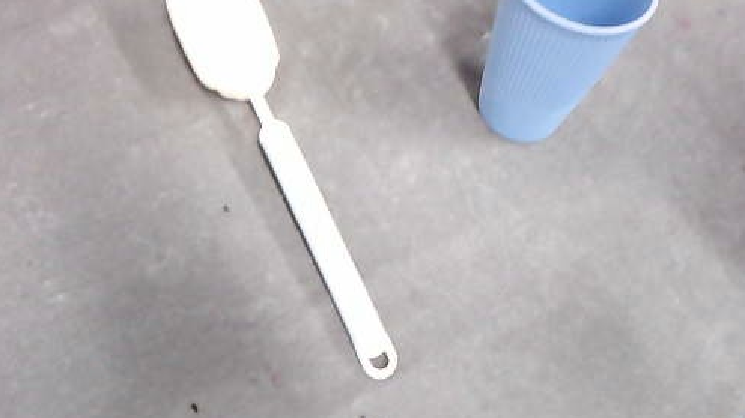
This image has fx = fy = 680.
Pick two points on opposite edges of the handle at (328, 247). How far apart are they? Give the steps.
Actual span ≈ 17.2 cm
Endpoints: (269, 118), (387, 376)
Span in the image = √((387 − 269)² + (376 − 118)²) = 284 px
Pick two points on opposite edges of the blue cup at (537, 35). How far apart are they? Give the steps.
Actual span ≈ 6.7 cm
Endpoints: (494, 27), (618, 52)
Span in the image = √((618 − 494)² + (52 − 27)²) = 126 px
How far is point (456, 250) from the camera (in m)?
0.409
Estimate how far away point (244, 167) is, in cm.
41.4
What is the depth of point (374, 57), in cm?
46.3
